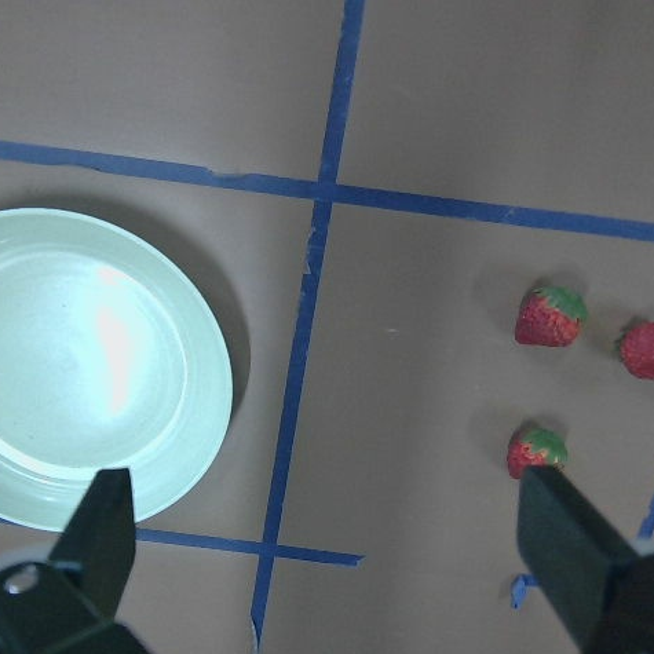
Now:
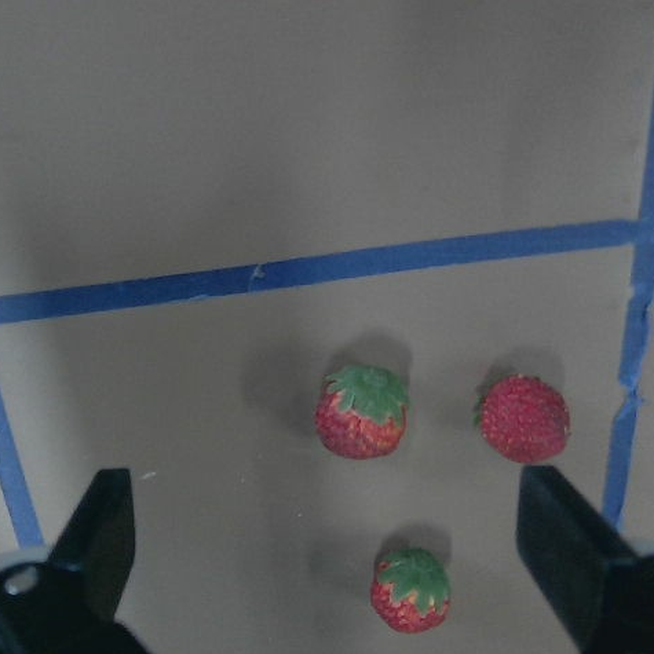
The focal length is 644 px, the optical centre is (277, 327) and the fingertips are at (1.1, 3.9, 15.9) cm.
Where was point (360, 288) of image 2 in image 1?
[569, 238]
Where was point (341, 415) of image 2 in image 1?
[547, 309]
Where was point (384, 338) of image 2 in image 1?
[574, 275]
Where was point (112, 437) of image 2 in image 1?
[379, 298]
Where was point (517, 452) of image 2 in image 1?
[646, 366]
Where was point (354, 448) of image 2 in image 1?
[549, 332]
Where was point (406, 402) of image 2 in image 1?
[585, 315]
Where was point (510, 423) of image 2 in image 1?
[646, 346]
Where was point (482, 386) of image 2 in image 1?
[625, 327]
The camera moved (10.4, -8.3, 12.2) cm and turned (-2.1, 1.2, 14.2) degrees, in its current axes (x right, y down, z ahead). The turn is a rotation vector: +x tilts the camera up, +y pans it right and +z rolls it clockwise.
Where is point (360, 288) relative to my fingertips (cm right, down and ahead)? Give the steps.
Match in image 1: (569, 238)
Lens distortion: small
Corrected for the turn = (569, 238) rotated by (2.1, -1.2, -14.2) degrees = (522, 148)
Shift in x = 522 − 360 = 162 px
Pixels from centre = 522 − 277 = 245 px
Depth = (focal length × move right − pixels from centre × move ahead) ÷ shift = (644 × 10.4 − 245 × 12.2) ÷ 162 = (6697.6 − 2989) ÷ 162 = 3708.6 ÷ 162 = 22.9 cm
Right of the camera = (x − centre x) × depth ÷ focal length = (360 − 277) × 22.9 ÷ 644 = 3.0 cm
Down from the camera = (y − centre y) × depth ÷ focal length = (288 − 327) × 22.9 ÷ 644 = -1.4 cm
Offset = (right, down, depth) − fingertips = (3.0, -1.4, 22.9) − (1.1, 3.9, 15.9) = (1.9, -5.3, 7.0) cm
Would the fingertips close on that exact spot? no
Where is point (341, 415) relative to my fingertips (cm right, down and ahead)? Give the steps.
Match in image 1: (547, 309)
Lens distortion: small
Corrected for the turn = (547, 309) rotated by (2.1, -1.2, -14.2) degrees = (517, 222)
Shift in y = 222 − 415 = -193 px
Pixels from centre = 222 − 327 = -105 px
Depth = (focal length × move down − pixels from centre × move ahead) ÷ shift = (644 × (-8.3) − (-105) × 12.2) ÷ (-193) = (-5345.2 − (-1281)) ÷ (-193) = -4064.2 ÷ (-193) = 21.1 cm
Right of the camera = (x − centre x) × depth ÷ focal length = (341 − 277) × 21.1 ÷ 644 = 2.1 cm
Down from the camera = (y − centre y) × depth ÷ focal length = (415 − 327) × 21.1 ÷ 644 = 2.9 cm
Offset = (right, down, depth) − fingertips = (2.1, 2.9, 21.1) − (1.1, 3.9, 15.9) = (1.0, -1.0, 5.2) cm
Would the fingertips close on that exact spot? no
